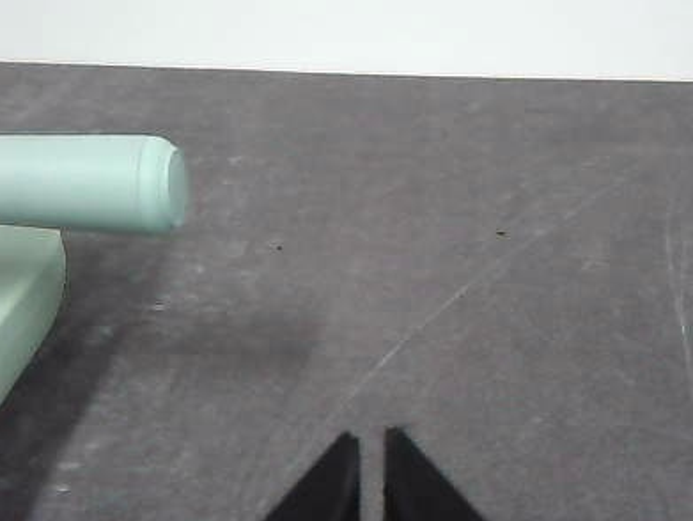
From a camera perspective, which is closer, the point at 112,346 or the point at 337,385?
the point at 337,385

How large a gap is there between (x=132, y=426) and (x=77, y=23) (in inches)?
19.62

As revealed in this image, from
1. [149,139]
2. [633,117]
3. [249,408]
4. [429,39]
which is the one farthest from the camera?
[429,39]

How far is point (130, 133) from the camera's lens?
1.911ft

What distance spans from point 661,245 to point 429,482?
0.387m

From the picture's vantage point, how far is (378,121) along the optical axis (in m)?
0.612

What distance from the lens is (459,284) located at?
1.350 ft

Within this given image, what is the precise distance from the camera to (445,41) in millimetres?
696

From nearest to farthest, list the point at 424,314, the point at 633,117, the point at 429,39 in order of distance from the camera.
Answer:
the point at 424,314 → the point at 633,117 → the point at 429,39

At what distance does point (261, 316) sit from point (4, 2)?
0.478 meters

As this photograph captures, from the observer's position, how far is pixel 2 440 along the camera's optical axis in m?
0.311

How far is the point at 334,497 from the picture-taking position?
0.098 m

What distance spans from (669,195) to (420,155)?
16.5 cm

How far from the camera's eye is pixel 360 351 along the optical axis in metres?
0.361

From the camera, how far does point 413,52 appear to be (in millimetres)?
702

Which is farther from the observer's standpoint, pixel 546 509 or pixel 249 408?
pixel 249 408

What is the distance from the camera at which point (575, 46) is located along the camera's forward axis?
2.263 feet

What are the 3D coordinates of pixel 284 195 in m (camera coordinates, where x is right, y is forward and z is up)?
(-0.039, 0.499, 0.040)

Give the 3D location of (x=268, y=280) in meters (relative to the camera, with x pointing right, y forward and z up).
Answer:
(-0.040, 0.413, -0.011)

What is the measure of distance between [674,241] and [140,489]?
31.9 cm

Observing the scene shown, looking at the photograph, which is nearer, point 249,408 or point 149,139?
point 149,139

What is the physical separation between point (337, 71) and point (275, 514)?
2.136ft

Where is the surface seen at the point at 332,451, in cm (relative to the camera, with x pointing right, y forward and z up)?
(-0.2, 11.2, -2.7)
